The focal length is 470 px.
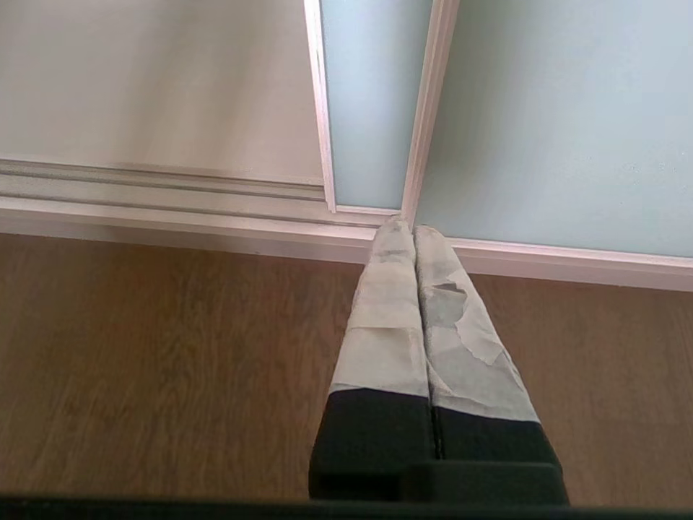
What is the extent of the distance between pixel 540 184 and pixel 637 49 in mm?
205

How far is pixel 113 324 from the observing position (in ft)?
2.505

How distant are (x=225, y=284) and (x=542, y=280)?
0.542 m

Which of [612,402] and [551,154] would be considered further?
[612,402]

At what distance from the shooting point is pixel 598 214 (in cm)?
61.8

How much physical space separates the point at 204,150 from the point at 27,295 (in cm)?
37.4

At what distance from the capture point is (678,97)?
0.427 metres

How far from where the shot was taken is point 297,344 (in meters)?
0.746

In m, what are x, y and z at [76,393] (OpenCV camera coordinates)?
(-0.403, 0.201, 0.716)

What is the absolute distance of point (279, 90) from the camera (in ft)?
2.872

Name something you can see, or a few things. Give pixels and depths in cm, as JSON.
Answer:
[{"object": "wood floor", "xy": [84, 361], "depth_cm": 73.8}]

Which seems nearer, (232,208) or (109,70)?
(232,208)

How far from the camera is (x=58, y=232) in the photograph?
0.817m

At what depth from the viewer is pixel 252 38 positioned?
0.933 m

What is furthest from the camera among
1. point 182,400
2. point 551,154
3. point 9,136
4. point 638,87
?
point 9,136

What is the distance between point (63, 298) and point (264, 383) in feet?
1.203

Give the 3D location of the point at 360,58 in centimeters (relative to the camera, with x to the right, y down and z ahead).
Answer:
(1.5, -20.4, 47.3)

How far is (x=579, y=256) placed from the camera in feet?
2.370
